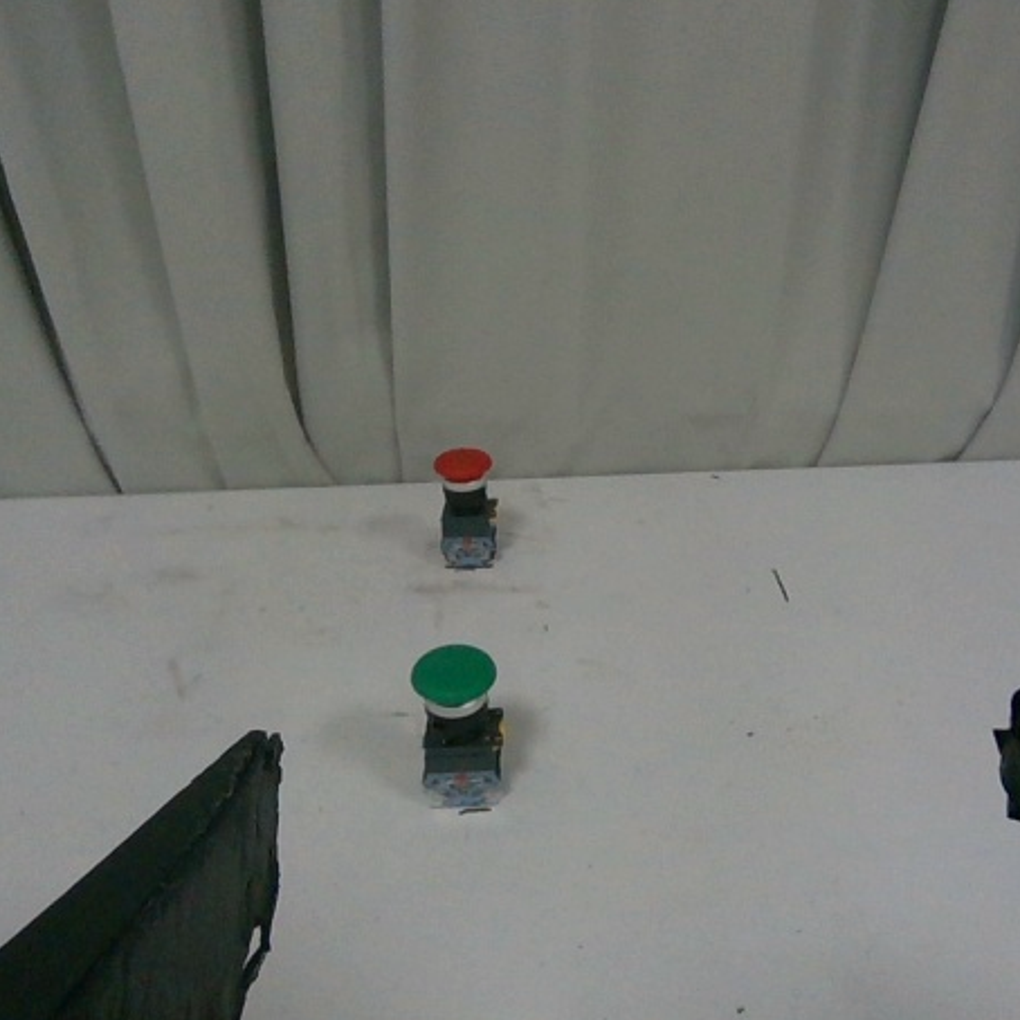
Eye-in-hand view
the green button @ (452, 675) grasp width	4 cm
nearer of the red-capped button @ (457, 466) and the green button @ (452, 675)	the green button
